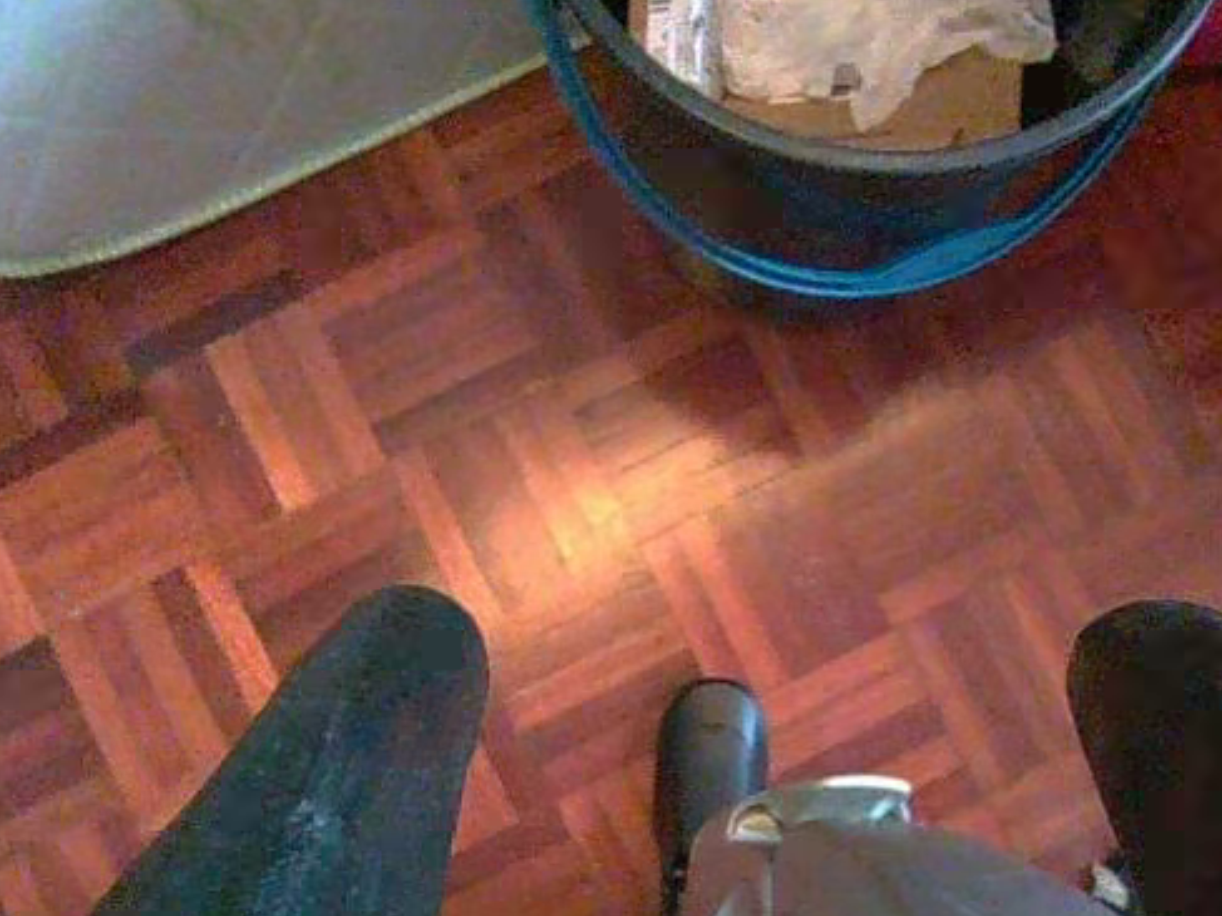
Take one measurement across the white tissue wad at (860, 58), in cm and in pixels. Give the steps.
Actual span ≈ 16.2 cm
Opposite edges: (721, 58), (1047, 58)
Span in pixels = 1047 - 721 = 326 px
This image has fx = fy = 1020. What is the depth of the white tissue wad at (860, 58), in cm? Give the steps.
Distance = focal length * actual span / span in pixels = 1020 * 16.2 / 326 = 50.7 cm
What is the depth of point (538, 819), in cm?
64.9
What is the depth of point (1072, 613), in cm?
64.8
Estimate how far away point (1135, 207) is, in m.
0.659
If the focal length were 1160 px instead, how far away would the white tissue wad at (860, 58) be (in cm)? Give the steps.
Distance = focal length * actual span / span in pixels = 1160 * 16.2 / 326 = 57.6 cm
